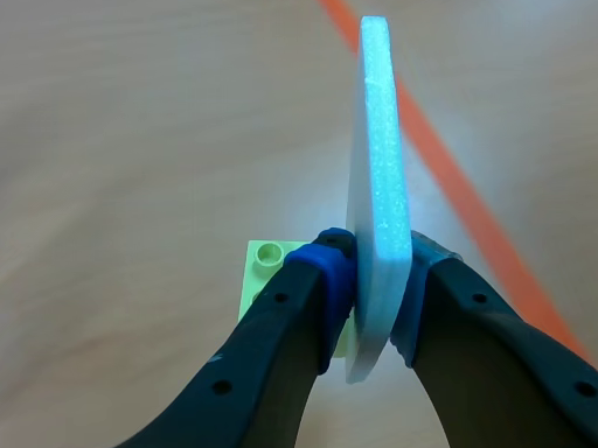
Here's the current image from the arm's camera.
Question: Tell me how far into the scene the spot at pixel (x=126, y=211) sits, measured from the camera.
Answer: It's 26.0 centimeters away.

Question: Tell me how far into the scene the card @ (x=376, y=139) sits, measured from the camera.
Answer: It's 8.8 centimeters away.

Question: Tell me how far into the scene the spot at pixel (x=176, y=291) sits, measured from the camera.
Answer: It's 23.4 centimeters away.

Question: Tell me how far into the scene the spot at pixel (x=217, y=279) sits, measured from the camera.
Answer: It's 23.7 centimeters away.

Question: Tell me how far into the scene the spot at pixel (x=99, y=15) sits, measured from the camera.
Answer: It's 35.5 centimeters away.

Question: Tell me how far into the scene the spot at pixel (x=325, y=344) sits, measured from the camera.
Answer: It's 10.9 centimeters away.

